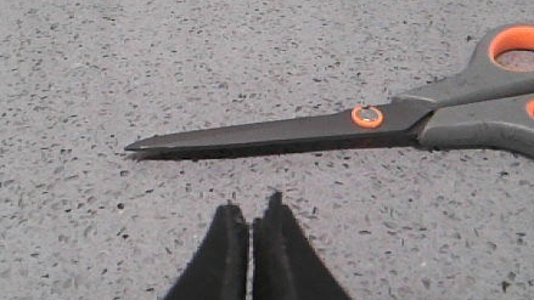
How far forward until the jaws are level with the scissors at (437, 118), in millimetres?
roughly 92 millimetres

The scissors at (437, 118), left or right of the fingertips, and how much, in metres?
right 0.07 metres

